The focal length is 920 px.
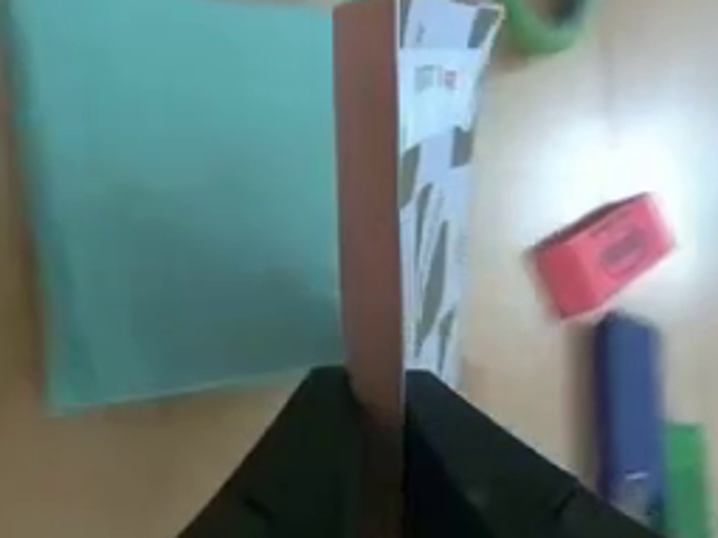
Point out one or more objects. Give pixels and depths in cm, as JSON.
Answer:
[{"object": "card", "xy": [412, 173], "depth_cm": 10.5}]

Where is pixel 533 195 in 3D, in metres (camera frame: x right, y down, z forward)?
(0.045, -0.019, 0.241)

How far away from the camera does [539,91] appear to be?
251mm

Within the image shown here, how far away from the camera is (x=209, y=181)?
0.175m

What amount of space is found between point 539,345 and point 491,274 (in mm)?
22

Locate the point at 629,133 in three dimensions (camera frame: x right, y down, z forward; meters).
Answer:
(0.079, -0.040, 0.275)

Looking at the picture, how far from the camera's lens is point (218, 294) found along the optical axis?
0.561 ft

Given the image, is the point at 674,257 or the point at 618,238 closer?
the point at 618,238

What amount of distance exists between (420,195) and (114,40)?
8.8cm

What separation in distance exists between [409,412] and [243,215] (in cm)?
9.2

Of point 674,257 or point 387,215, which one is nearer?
point 387,215

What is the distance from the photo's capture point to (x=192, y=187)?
172 millimetres

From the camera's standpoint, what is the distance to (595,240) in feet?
0.795

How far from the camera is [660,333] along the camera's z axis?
10.39 inches

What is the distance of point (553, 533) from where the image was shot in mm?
68

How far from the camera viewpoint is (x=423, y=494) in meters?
0.087

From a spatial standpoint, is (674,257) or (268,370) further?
(674,257)

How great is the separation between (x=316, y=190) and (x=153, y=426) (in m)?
0.061
